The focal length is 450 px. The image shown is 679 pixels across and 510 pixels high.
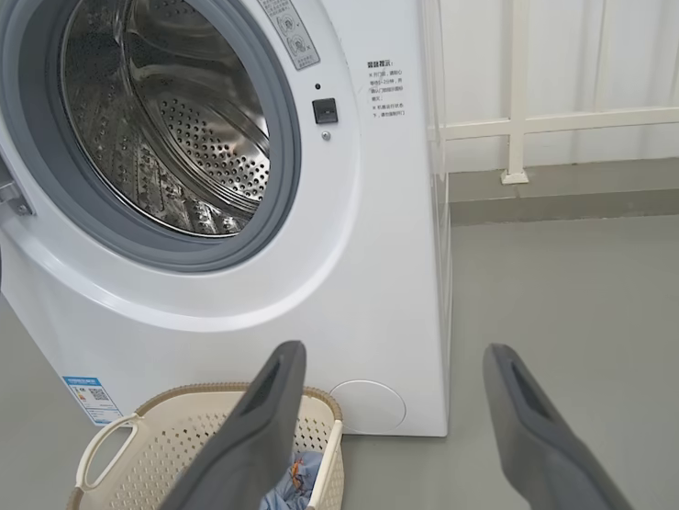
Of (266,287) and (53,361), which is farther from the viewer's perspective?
(53,361)

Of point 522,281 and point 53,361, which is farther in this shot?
point 522,281

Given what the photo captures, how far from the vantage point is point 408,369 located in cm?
54.1

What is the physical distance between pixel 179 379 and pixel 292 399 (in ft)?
1.990

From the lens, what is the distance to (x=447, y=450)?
0.602 metres

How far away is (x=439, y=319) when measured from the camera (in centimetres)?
50.0

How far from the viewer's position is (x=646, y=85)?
3.441ft

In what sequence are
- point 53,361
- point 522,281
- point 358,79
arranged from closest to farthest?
1. point 358,79
2. point 53,361
3. point 522,281

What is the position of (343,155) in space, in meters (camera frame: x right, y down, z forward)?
(0.004, -0.095, 0.448)

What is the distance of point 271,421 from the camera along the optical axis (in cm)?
7.9

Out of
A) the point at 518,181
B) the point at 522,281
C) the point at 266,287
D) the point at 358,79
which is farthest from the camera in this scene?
the point at 518,181

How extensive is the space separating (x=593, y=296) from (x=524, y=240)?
0.266 m

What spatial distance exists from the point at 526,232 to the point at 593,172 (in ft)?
0.899

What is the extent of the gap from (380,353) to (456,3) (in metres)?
0.897

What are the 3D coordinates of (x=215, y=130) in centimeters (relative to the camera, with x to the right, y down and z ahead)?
(-20.1, -20.2, 77.4)

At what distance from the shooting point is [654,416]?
1.912 feet

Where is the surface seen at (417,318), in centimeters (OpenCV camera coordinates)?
(8.7, 7.1, 50.2)

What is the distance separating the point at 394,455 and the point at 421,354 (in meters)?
0.183

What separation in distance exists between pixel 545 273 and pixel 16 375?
1104 mm

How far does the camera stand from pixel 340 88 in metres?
0.416

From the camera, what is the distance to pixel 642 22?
0.990m

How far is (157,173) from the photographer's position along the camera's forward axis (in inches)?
26.11

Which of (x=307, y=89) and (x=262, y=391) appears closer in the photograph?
(x=262, y=391)
